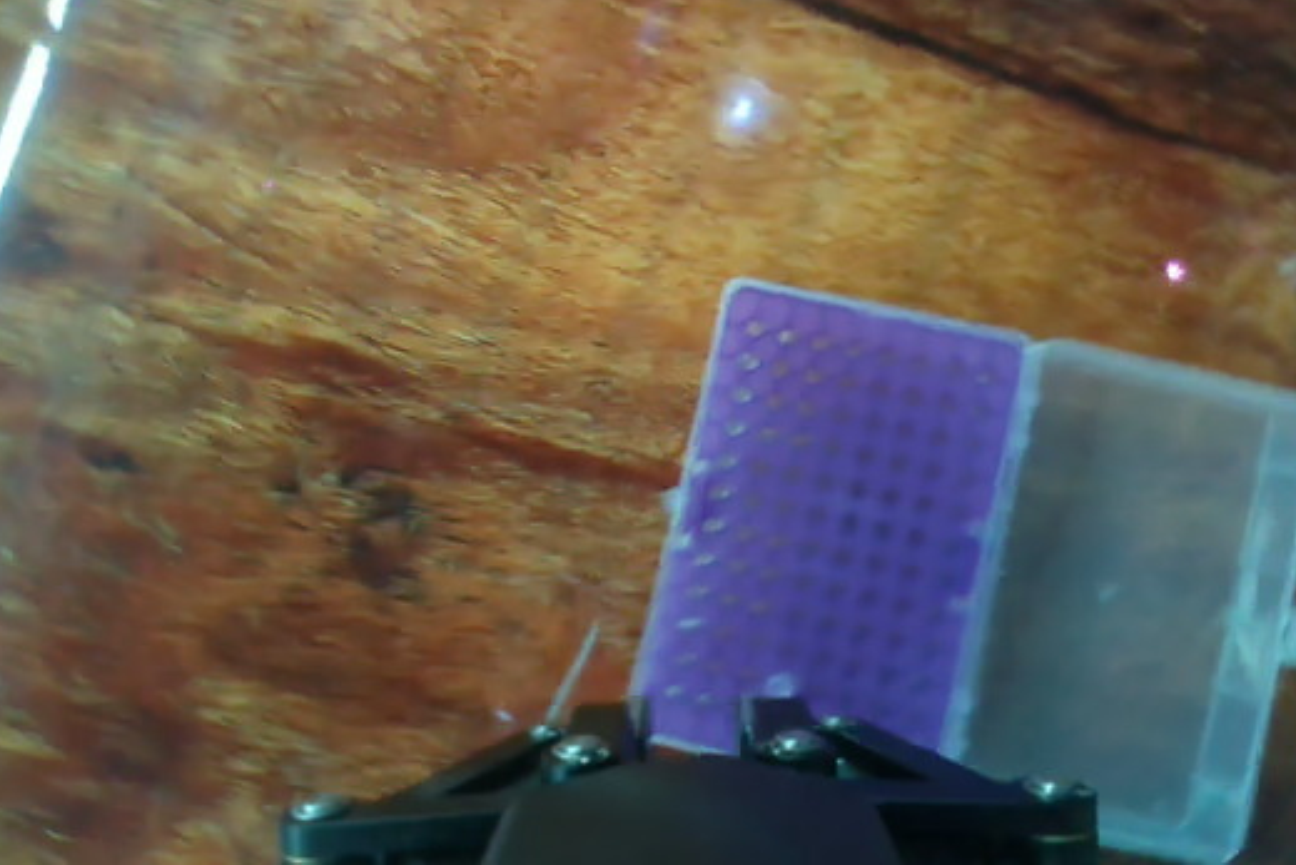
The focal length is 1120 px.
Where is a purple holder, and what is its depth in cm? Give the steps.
Location: (818, 602)
Edges: (673, 505), (981, 565)
Apparent size = sqrt((981 - 673)^2 + (565 - 505)^2) = 314 px
Real size ≈ 8.2 cm
Depth = focal length * real size / apparent size = 1120 * 8.2 / 314 = 29.2 cm
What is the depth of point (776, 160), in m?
0.347
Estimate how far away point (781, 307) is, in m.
0.299
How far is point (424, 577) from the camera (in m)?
0.344
